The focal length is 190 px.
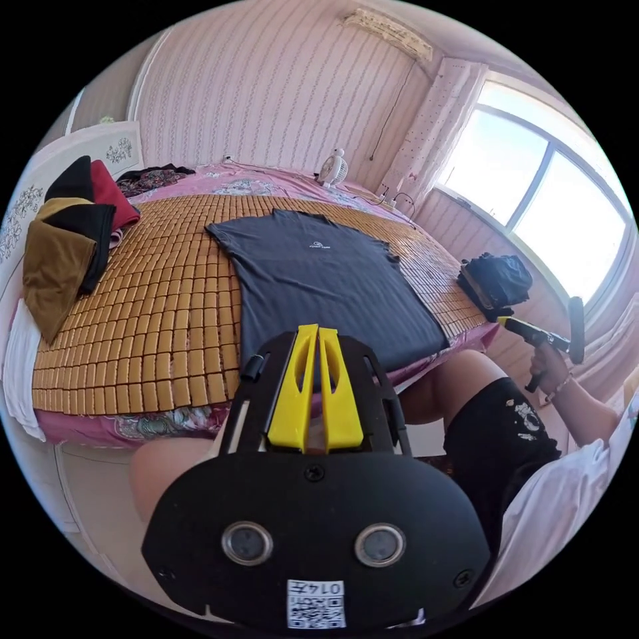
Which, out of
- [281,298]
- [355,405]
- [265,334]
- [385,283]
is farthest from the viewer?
[385,283]

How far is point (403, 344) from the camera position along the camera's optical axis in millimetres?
334

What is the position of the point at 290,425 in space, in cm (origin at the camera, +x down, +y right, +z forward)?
(3.8, -1.2, 6.5)

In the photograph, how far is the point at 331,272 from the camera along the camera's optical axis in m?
0.41

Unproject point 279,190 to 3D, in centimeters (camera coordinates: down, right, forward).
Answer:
(-65.0, -20.3, 75.2)

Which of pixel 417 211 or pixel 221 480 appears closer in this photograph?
pixel 221 480

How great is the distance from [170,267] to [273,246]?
0.23 meters

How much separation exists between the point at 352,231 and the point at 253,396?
664 millimetres

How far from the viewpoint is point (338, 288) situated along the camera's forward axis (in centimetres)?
37.6

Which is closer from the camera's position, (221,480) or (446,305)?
(221,480)

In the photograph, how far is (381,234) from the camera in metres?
0.71

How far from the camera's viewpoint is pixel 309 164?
1352 millimetres

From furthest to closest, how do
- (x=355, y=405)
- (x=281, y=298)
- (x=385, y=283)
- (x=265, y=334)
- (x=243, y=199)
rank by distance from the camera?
(x=243, y=199) > (x=385, y=283) > (x=281, y=298) > (x=265, y=334) > (x=355, y=405)

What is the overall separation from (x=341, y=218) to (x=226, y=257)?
20.62 inches

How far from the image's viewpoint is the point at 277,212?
1.750 ft

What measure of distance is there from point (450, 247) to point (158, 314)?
1.90 meters

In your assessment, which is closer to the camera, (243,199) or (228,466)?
(228,466)

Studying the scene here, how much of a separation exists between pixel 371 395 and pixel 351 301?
0.977 ft

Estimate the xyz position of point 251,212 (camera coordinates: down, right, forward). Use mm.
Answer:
(-370, -226, 520)

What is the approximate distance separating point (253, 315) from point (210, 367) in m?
0.10

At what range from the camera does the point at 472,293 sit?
0.61m

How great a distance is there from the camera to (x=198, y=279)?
285mm

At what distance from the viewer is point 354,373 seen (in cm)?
8.6
